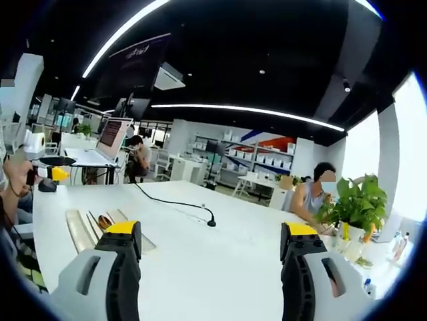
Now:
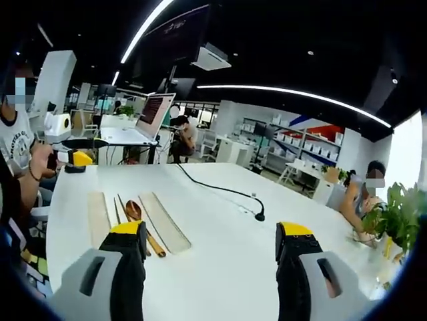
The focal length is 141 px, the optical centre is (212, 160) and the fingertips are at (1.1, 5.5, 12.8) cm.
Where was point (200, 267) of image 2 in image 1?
[168, 266]
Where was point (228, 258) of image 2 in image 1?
[189, 256]
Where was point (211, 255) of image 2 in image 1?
[175, 256]
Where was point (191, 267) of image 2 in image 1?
[161, 267]
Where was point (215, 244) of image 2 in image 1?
[176, 247]
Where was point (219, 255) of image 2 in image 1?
[182, 255]
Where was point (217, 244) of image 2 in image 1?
[178, 247]
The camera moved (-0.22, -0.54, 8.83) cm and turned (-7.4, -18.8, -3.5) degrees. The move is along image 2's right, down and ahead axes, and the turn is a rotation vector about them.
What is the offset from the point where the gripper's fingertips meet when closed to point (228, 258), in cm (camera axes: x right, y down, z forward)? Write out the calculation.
In image 1: (189, 256)
Lens distortion: noticeable, but triangulation still works here
With the camera's turn undone = (189, 256) rotated by (7.4, 18.8, 3.5) degrees = (231, 231)
Parallax in y = 231 - 258 = -27 px
Pixels from centre = 231 - 160 = 71 px
Depth = (focal length · move down - pixels from centre · move ahead) / parallax = (141 · (-0.54) - 71 · 8.83) / (-27) = (-76.14 - 626.93) / (-27) = -703.07 / (-27) = 26.0 cm
Right of the camera ≈ 3.7 cm
Down from the camera ≈ 22.0 cm
From the fingertips = (right, down, depth) - fingertips = (3.7, 22.0, 26.0) - (1.1, 5.5, 12.8) = (2.6, 16.5, 13.2) cm
Between the fingers? no
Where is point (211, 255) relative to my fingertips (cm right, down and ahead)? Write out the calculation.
In image 1: (175, 256)
Lens distortion: too large to triangulate
Estimated depth ≈ 25.1 cm
Right of the camera ≈ -0.1 cm
Down from the camera ≈ 20.3 cm
From the fingertips = (right, down, depth) - fingertips = (-0.1, 20.3, 25.1) - (1.1, 5.5, 12.8) = (-1.2, 14.8, 12.3) cm
Between the fingers? no
